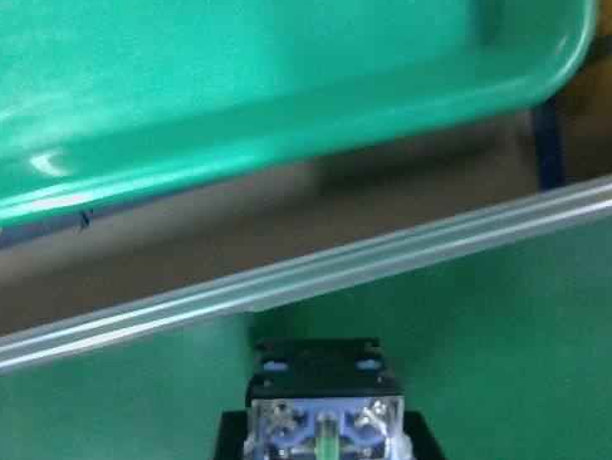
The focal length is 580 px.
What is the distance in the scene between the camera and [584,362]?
0.595ft

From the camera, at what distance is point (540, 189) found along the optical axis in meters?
0.24

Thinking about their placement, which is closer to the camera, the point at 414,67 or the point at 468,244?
the point at 468,244

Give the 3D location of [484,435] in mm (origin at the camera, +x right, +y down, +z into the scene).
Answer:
(56, 65, 186)

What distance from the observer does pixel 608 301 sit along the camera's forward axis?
0.18 m

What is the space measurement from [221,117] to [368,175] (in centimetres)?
6.1

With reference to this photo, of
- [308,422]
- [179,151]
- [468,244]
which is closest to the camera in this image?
[308,422]

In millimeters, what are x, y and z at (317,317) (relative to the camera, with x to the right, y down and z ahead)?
(3, 26, 174)

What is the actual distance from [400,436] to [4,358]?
0.12 meters

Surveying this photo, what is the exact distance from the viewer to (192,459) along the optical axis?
7.19 inches

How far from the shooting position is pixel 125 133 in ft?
0.71

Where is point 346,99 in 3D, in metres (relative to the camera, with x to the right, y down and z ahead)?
(0.014, -0.046, 0.209)

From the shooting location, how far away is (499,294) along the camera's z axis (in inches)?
6.86

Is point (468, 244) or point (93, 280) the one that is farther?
point (93, 280)

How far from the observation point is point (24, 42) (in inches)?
8.06

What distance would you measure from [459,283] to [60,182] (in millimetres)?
137

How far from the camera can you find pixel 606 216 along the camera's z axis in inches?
6.56

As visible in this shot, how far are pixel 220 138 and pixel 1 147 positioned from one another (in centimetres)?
8.4

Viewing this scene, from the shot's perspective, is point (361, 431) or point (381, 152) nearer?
point (361, 431)

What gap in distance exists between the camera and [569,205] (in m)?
0.17

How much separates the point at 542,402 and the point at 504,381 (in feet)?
0.05

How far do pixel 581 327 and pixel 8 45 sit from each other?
0.698 feet

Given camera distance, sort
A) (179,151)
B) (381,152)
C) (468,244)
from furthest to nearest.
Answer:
1. (381,152)
2. (179,151)
3. (468,244)
